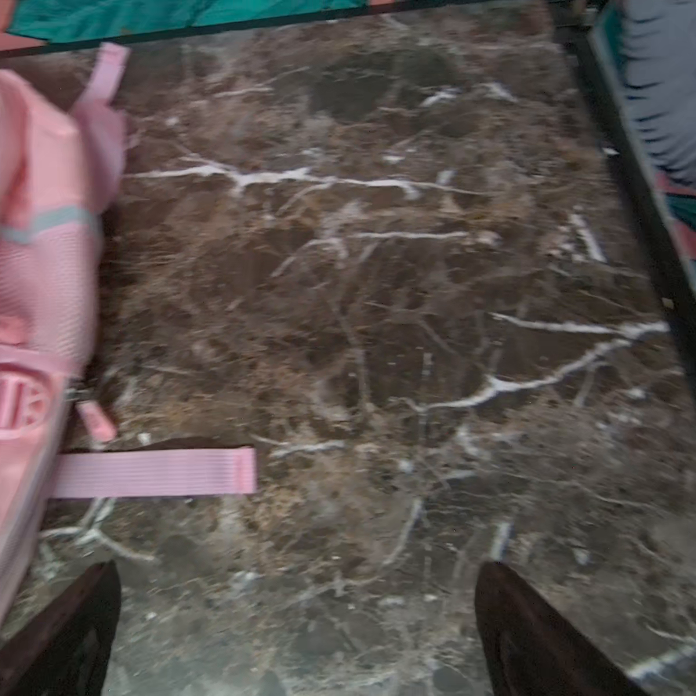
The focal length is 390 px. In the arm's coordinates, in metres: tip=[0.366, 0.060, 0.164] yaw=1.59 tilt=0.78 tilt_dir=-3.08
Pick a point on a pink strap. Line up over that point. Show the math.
Pink strap: at (156, 472)
Spot straight below the gripper: (301, 530)
Offset right in the picture ≈ -0.089 m
Offset up in the picture ≈ 0.033 m
Picture right, in the arm's axes = (cos(yaw), sin(yaw)) = (cos(1.59), sin(1.59)) = (-0.019, 1.000)
Picture up, in the arm's axes = (-sin(yaw), cos(yaw)) = (-1.000, -0.019)
Move = offset right × picture right + offset up × picture up = -0.089 × (-0.019, 1.000) + 0.033 × (-1.000, -0.019) = (-0.031, -0.090) m
Goal = tip + move = (0.366, 0.060) + (-0.031, -0.090) = (0.335, -0.030) m
Length of the move = √((-0.031)² + (-0.090)²) = 0.095 m
Already lined up (within 0.02 m)? 0.095 ≥ 0.02, so no
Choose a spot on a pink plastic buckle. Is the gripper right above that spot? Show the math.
Pink plastic buckle: at (6, 402)
Spot straight below the gripper: (301, 530)
Offset right in the picture ≈ -0.156 m
Offset up in the picture ≈ 0.064 m
Picture right, in the arm's axes = (cos(yaw), sin(yaw)) = (cos(1.59), sin(1.59)) = (-0.019, 1.000)
Picture up, in the arm's axes = (-sin(yaw), cos(yaw)) = (-1.000, -0.019)
Move = offset right × picture right + offset up × picture up = -0.156 × (-0.019, 1.000) + 0.064 × (-1.000, -0.019) = (-0.061, -0.157) m
Goal = tip + move = (0.366, 0.060) + (-0.061, -0.157) = (0.305, -0.097) m
Length of the move = √((-0.061)² + (-0.157)²) = 0.168 m
Lined up (within 0.02 m)? 0.168 ≥ 0.02, so no
